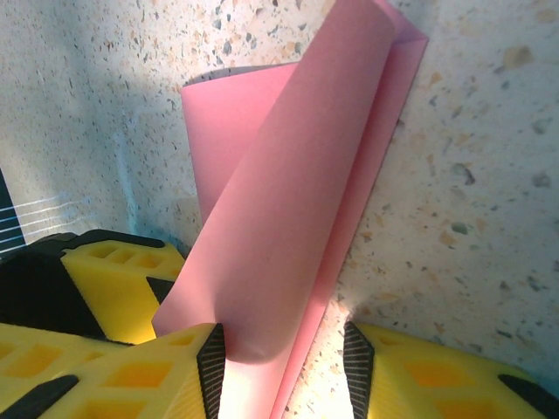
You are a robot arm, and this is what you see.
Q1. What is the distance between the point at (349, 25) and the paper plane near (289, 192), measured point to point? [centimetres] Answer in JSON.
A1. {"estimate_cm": 3.6}

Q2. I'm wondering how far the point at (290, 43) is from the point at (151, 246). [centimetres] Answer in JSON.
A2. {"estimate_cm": 10.3}

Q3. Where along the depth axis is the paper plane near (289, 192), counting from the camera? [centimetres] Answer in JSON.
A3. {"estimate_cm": 8.0}

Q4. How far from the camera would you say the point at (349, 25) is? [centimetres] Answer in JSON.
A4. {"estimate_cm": 6.4}

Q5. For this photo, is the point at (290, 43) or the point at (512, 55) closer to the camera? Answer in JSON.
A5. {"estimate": "point at (512, 55)"}

